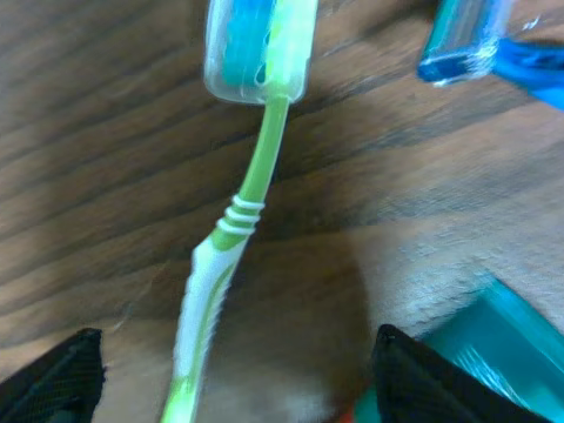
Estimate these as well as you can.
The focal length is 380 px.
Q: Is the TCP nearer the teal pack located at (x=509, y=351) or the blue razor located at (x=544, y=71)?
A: The teal pack
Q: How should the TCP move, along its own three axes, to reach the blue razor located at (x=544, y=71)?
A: 0.069 m to the right, 0.064 m up, 0.017 m forward
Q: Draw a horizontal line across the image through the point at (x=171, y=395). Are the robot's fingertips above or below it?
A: Above
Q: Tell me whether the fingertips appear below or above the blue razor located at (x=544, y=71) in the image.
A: Below
